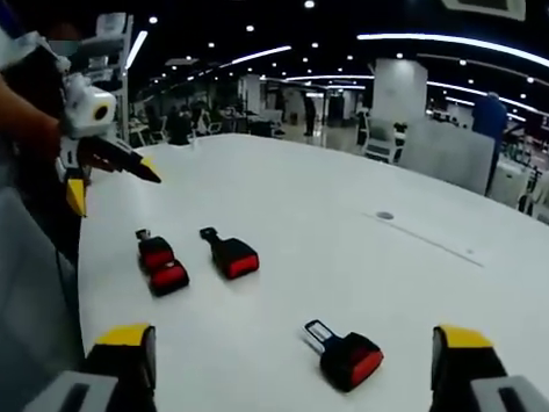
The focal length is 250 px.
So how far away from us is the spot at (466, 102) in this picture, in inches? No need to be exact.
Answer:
I'd estimate 180 inches.
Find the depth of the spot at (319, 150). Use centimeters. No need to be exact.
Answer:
I'd say 129 centimeters.
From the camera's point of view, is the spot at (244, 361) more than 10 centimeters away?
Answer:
Yes
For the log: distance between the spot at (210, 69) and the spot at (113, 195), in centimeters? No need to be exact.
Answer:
About 648 centimeters, straight-line.
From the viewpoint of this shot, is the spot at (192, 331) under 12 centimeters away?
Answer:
No
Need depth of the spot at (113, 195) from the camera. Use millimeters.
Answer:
Its depth is about 630 millimeters.
